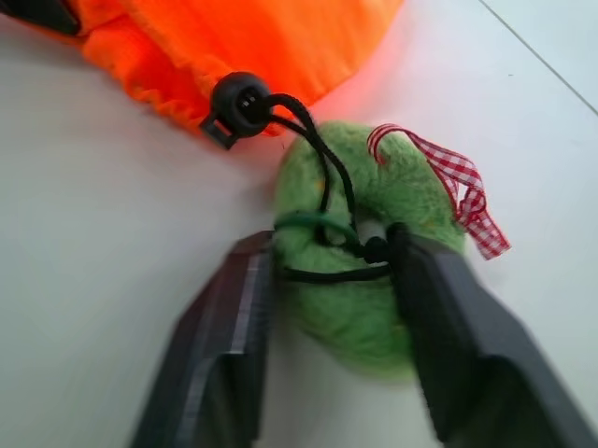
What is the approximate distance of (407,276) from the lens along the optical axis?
82mm

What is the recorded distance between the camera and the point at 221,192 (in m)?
0.116

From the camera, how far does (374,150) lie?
107 millimetres

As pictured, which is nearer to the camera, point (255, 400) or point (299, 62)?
point (255, 400)

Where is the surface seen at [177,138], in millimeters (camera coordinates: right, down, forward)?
(-39, -29, 123)

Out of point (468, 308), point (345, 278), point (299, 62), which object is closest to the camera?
point (468, 308)

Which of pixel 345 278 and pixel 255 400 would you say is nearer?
pixel 255 400

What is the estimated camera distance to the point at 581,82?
0.209m

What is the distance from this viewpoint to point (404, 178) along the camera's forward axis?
107mm

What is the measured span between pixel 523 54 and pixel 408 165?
16.9 centimetres

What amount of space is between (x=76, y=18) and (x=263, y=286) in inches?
4.18

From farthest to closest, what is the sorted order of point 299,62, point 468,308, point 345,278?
1. point 299,62
2. point 345,278
3. point 468,308

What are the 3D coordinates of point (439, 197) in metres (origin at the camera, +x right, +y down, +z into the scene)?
(0.041, -0.008, 0.105)

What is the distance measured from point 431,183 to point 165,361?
83 millimetres

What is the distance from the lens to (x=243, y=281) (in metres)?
0.071

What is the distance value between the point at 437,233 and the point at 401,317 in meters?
0.030

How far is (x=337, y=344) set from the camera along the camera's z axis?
8.5 centimetres

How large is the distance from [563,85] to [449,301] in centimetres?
20.7

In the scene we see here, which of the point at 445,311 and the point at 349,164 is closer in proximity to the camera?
the point at 445,311

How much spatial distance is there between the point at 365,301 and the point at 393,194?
0.119 ft

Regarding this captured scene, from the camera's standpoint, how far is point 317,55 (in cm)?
12.8

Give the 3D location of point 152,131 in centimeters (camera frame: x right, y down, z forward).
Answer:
(-4.7, -3.1, 12.2)

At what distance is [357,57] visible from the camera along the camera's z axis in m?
0.142
